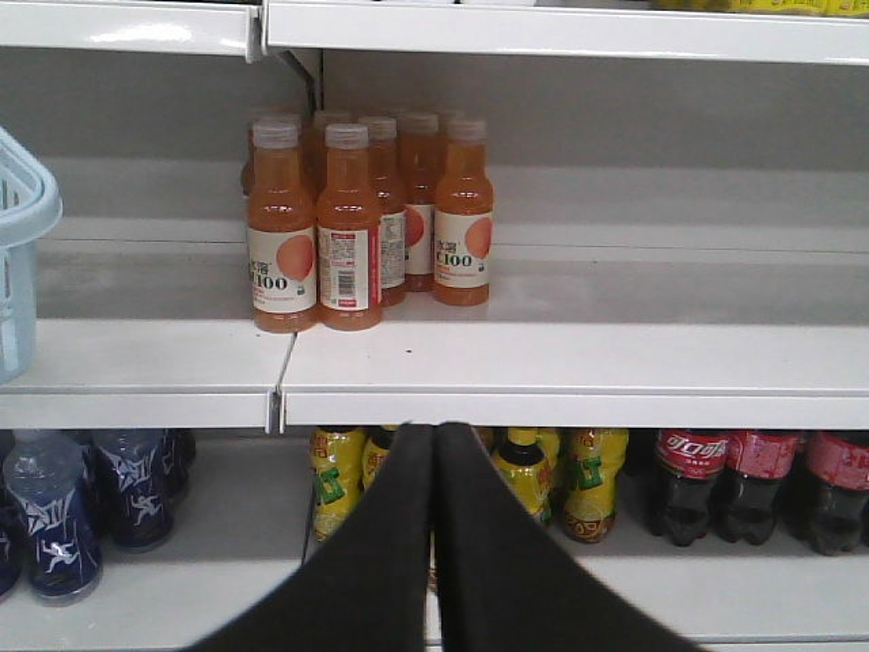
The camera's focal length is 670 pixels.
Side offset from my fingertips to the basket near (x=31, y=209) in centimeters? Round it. Left 23 centimetres
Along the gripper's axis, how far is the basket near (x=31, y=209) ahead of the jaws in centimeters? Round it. 29 centimetres
